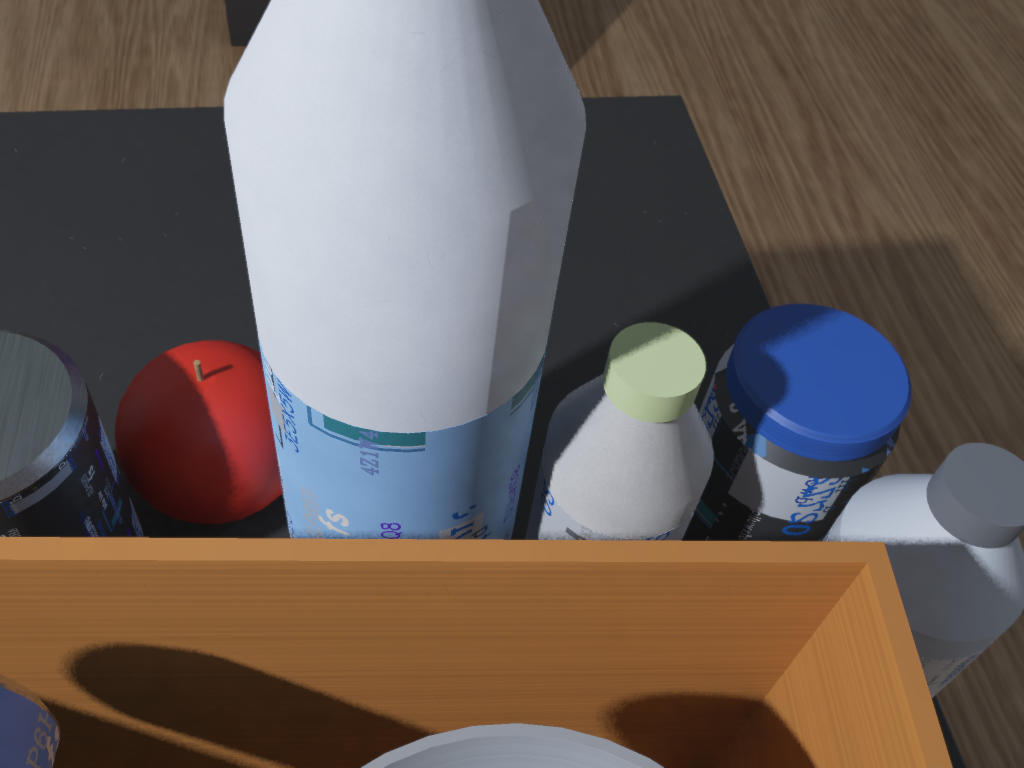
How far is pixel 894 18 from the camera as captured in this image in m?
1.973

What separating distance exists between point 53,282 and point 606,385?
12.79 inches

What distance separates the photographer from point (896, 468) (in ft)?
4.275

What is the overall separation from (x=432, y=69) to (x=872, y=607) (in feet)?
0.540

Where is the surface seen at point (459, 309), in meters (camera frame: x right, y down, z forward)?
(-0.013, -0.018, 0.248)

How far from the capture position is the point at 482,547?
247 mm

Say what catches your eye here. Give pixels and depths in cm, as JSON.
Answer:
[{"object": "jar", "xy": [797, 424], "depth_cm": 35.6}]

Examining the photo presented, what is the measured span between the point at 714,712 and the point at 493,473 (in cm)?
10.7

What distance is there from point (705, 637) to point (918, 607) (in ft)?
0.270

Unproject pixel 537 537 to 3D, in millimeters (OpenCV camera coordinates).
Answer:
(10, 57, 381)

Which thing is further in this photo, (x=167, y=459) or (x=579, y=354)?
(x=579, y=354)

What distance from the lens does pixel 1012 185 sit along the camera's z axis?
5.528 feet

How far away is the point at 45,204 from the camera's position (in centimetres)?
54.3

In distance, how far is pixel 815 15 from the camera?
6.409 feet

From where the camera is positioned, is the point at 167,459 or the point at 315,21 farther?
the point at 167,459

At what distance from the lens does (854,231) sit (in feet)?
5.177

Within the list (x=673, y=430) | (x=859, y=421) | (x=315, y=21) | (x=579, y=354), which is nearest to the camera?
(x=315, y=21)

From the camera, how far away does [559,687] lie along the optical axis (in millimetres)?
310
